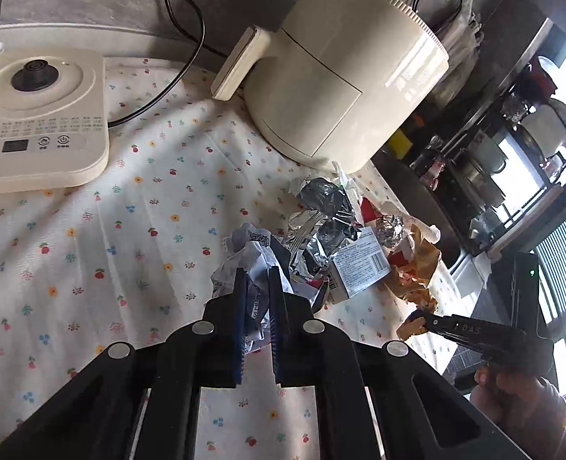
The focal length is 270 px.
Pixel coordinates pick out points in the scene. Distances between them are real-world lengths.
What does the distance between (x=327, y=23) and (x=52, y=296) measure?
0.36 meters

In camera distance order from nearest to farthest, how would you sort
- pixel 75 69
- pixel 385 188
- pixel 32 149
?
pixel 32 149, pixel 75 69, pixel 385 188

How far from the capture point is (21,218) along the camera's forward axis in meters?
0.13

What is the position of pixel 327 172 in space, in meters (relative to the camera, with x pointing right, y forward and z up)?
(0.066, 0.385, 0.083)

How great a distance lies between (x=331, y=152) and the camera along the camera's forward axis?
34.5cm

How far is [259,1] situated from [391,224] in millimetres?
400

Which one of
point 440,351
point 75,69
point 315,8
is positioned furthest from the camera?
point 440,351

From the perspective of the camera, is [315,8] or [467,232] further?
[467,232]

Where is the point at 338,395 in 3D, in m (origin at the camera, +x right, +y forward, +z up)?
(0.013, 0.050, -0.036)

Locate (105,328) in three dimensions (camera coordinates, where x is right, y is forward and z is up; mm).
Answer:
(-109, 137, -66)

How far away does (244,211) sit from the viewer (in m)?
0.25

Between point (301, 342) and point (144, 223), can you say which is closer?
point (301, 342)

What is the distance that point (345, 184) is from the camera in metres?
0.35

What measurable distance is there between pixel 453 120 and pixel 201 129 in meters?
0.78

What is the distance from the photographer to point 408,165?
2.356 feet

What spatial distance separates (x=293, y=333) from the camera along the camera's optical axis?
0.245 ft

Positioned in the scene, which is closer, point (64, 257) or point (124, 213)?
point (64, 257)

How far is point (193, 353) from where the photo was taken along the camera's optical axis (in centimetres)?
6.2

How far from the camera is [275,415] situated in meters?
0.16

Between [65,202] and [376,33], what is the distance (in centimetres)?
33.1

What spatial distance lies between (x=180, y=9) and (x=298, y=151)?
279 mm

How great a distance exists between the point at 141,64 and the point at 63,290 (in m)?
0.31

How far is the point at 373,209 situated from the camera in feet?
1.13
